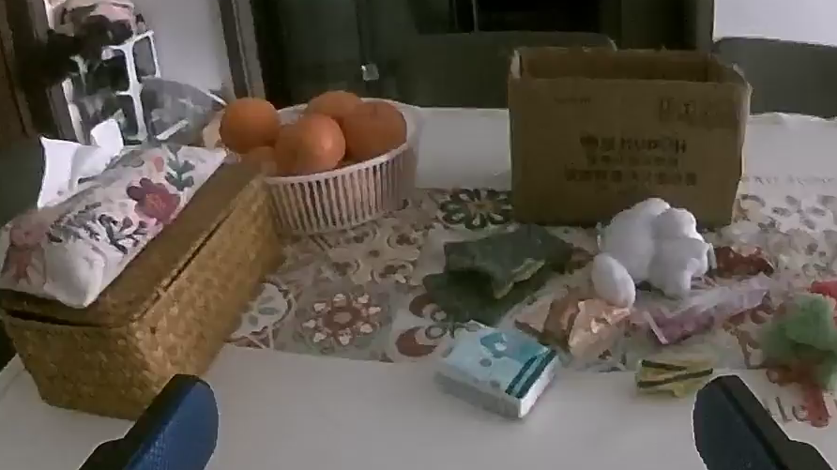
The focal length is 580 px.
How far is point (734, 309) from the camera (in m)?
0.424
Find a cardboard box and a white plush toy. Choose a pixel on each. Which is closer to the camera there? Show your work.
Cardboard box: pixel (610, 131), depth ~ 52.1 cm
White plush toy: pixel (651, 241), depth ~ 46.0 cm
Depths: 46.0 < 52.1
Closer: white plush toy
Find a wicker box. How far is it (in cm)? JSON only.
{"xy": [161, 322], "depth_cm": 36.0}
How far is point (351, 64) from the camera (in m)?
1.890
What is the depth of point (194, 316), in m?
0.401
